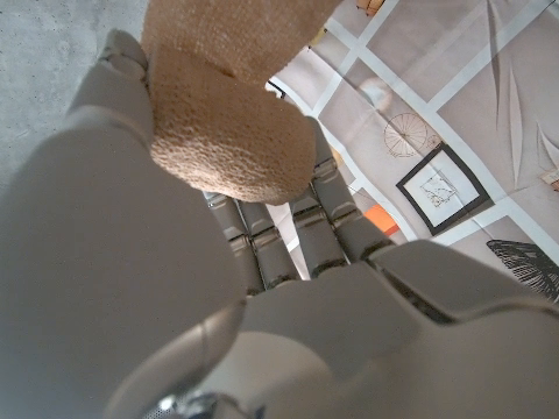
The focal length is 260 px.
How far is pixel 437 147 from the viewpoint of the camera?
0.46 m

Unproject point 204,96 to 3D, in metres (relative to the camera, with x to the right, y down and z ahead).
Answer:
(-0.029, -0.040, 0.097)

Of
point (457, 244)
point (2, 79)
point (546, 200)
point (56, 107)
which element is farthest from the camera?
point (56, 107)

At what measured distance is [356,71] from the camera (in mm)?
477

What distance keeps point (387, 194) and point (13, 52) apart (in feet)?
3.25

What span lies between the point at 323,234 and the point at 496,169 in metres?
0.42

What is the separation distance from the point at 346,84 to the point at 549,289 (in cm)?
41.3

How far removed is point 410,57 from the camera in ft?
1.43

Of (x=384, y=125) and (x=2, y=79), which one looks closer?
(x=384, y=125)

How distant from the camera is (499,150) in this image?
0.41 m

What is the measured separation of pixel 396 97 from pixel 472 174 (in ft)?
0.52

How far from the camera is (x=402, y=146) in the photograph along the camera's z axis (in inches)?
18.95

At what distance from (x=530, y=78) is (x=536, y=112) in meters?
0.04

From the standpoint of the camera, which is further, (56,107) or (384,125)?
(56,107)

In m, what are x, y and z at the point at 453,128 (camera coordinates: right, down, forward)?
(0.260, -0.113, 0.438)

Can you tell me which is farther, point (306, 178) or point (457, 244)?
point (457, 244)

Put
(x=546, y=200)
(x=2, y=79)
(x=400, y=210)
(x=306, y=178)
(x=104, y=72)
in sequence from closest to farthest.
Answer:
(x=104, y=72) < (x=306, y=178) < (x=546, y=200) < (x=400, y=210) < (x=2, y=79)

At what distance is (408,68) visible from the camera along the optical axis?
44.1 centimetres

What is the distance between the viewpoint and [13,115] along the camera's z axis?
72.8cm

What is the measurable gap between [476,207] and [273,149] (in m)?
0.45

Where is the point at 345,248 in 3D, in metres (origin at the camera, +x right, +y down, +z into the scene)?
(0.027, 0.015, 0.114)

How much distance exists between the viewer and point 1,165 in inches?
32.25

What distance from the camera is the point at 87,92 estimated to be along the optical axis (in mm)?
67
